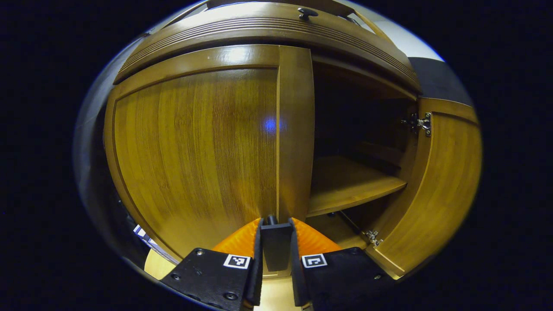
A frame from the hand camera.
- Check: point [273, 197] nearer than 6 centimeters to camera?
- No.
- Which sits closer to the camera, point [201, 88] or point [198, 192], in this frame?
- Point [201, 88].
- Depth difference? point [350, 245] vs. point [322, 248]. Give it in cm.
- Approximately 24.6 centimeters.
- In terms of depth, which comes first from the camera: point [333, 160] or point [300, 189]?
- Point [300, 189].
